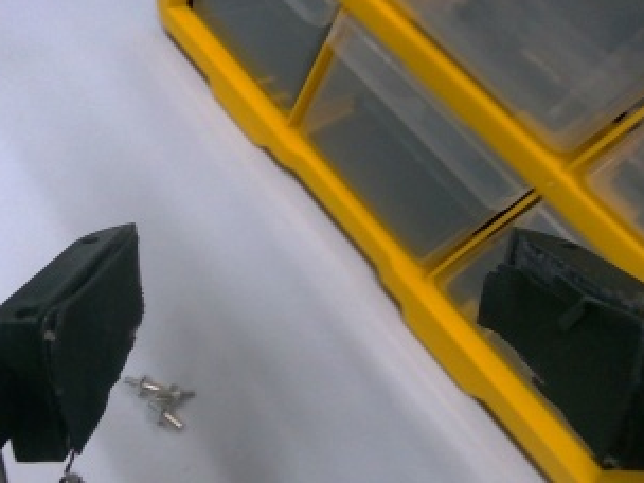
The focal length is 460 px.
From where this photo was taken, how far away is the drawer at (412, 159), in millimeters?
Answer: Around 230 mm.
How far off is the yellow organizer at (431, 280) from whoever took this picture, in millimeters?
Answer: 247 mm from the camera.
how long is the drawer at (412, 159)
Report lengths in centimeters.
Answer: That's around 11.0 cm.
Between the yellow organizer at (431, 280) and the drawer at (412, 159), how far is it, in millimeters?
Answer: It comes to 67 mm.
